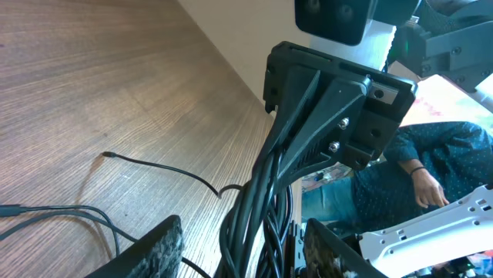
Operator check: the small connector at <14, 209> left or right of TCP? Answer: Left.
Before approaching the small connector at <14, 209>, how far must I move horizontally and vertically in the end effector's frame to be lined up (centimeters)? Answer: 21.0 centimeters left / 8.3 centimeters down.
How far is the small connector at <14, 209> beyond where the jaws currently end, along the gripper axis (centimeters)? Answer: 10.2 centimeters.
